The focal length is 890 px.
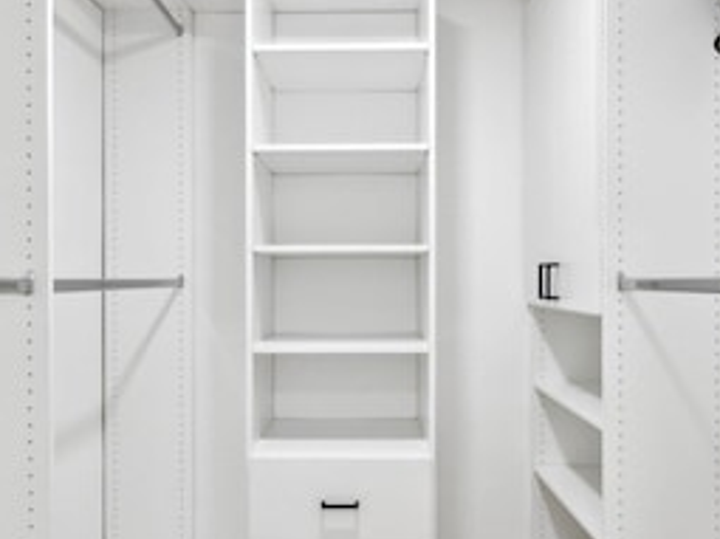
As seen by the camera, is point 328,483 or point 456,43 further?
point 456,43

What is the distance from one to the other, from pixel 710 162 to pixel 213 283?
1439 mm

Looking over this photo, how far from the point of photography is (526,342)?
266cm

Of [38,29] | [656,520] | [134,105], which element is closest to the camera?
[38,29]

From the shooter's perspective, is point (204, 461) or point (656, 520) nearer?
point (656, 520)

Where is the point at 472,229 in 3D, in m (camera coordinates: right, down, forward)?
(0.34, -0.12, 2.69)

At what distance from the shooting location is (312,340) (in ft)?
8.16

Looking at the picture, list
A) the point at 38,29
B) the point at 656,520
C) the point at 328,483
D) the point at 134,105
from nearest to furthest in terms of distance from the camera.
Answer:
1. the point at 38,29
2. the point at 656,520
3. the point at 328,483
4. the point at 134,105

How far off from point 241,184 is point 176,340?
499 mm

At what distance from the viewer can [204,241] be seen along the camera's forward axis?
2.66m

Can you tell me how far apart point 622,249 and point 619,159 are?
190 mm

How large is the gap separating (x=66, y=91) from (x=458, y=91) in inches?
44.9

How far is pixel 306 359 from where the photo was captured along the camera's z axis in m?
2.67

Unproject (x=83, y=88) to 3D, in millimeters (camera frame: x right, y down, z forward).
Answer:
(-746, -488, 2376)

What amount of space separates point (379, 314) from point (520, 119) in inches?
28.6

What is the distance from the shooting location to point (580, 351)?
2.53m

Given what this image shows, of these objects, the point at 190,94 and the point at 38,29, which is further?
the point at 190,94

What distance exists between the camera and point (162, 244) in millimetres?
2623

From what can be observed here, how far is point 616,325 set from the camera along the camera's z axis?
6.04 ft

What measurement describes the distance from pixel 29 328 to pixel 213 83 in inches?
54.7

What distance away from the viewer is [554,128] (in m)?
2.28

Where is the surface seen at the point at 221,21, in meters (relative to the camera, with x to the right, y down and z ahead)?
(-0.41, -0.74, 2.64)

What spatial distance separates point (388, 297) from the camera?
266cm
